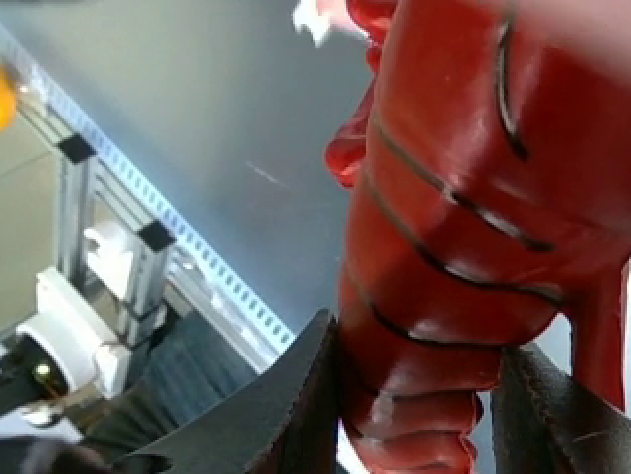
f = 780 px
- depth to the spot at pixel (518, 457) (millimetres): 102
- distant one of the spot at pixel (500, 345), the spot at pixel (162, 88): spot at pixel (162, 88)
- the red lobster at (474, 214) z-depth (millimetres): 95
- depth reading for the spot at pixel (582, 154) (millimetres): 87
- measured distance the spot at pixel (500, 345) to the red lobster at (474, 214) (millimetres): 29
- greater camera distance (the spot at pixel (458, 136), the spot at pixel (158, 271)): spot at pixel (158, 271)
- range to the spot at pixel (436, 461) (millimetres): 136
